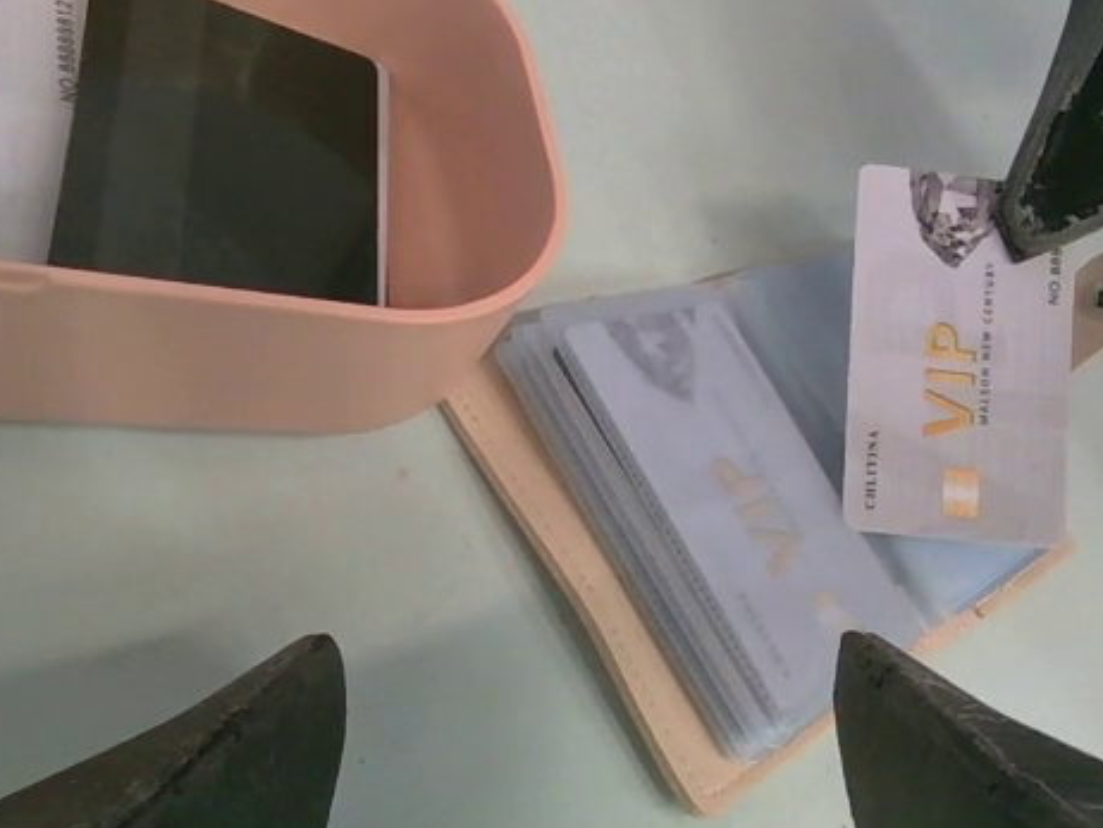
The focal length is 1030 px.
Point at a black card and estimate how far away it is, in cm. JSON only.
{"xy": [225, 141], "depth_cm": 18.8}
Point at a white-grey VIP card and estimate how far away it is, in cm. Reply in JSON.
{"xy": [963, 313], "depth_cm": 23.6}
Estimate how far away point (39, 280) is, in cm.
12.9
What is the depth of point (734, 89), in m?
0.302
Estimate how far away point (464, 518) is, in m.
0.195
